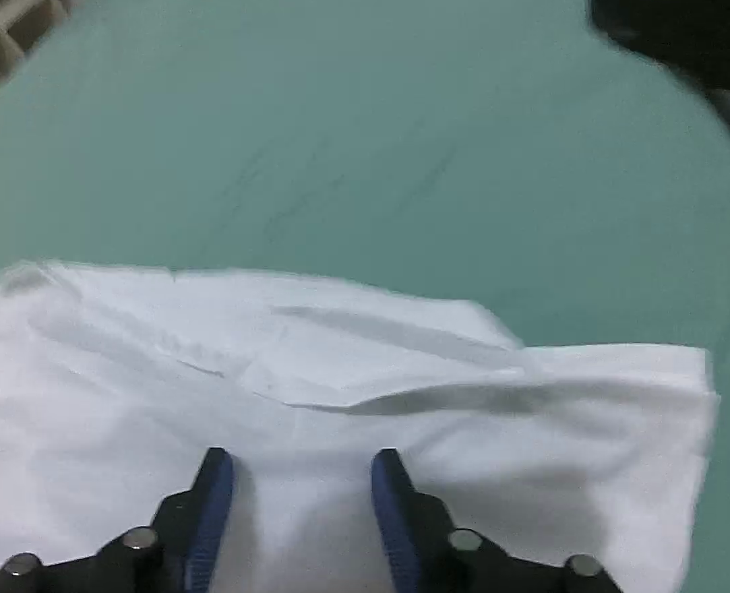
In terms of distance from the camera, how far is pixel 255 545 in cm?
9.8

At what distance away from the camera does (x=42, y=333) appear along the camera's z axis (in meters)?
0.152

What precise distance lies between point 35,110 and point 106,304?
16.15 inches

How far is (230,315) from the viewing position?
0.136 metres

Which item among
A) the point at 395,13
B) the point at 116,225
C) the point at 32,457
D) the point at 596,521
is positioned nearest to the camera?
the point at 596,521

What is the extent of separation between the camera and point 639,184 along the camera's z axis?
14.1 centimetres

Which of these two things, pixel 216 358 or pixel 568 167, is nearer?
pixel 216 358

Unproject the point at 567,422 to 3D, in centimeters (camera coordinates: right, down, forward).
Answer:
(5.9, 3.4, 10.5)

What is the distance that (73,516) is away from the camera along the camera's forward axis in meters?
0.103

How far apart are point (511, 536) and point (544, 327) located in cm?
6.2

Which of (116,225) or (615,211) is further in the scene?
(116,225)

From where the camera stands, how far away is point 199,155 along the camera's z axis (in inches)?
7.60

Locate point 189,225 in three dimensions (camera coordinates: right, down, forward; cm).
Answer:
(-7.5, -3.3, 16.8)

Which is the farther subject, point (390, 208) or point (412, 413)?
point (390, 208)

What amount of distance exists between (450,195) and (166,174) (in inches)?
5.54

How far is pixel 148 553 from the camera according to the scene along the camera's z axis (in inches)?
2.32

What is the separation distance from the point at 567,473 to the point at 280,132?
18.3cm

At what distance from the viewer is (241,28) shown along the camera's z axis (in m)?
0.278

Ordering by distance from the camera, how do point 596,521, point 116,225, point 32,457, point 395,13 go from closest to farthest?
point 596,521 → point 32,457 → point 116,225 → point 395,13

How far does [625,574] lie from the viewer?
0.079 meters

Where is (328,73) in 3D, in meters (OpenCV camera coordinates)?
(-0.016, -0.126, 0.209)

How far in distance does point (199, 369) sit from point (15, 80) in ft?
2.892

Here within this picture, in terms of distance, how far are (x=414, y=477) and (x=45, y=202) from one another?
0.920 ft
